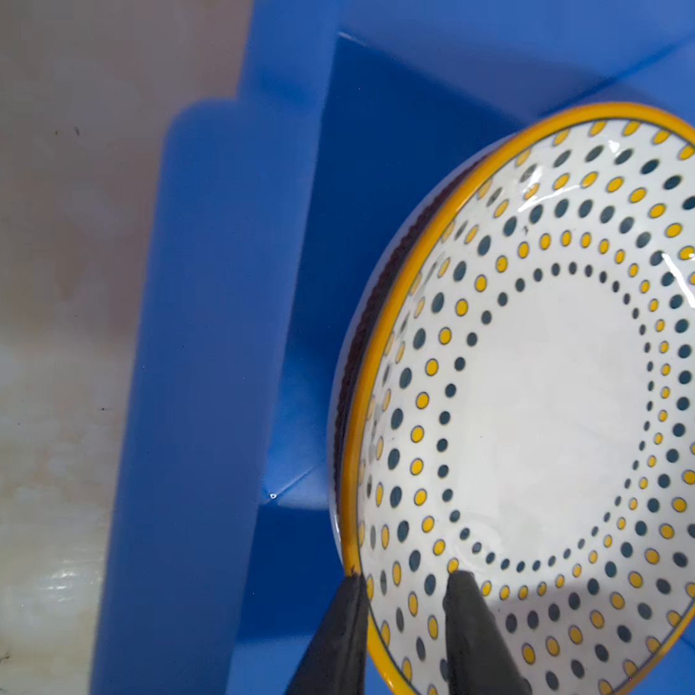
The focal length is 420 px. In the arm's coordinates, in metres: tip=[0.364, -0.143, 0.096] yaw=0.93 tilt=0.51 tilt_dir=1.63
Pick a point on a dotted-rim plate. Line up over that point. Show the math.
Dotted-rim plate: at (558, 407)
Going straight down, the gripper lands at: (356, 539)
Error right in the picture ~ 0.101 m
Error up in the picture ~ 0.019 m
Picture right, in the arm's axes = (cos(yaw), sin(yaw)) = (cos(0.93), sin(0.93)) = (0.598, 0.802)
Picture up, in the arm's axes = (-sin(yaw), cos(yaw)) = (-0.802, 0.598)
Move = error right * picture right + error up * picture up = 0.101 * (0.598, 0.802) + 0.019 * (-0.802, 0.598) = (0.045, 0.092) m
New position = tip + move = (0.364, -0.143) + (0.045, 0.092) = (0.409, -0.051) m
Length of the move = sqrt(0.045**2 + 0.092**2) = 0.102 m
Lined up before moving (within 0.02 m)? 0.102 >= 0.02, so no
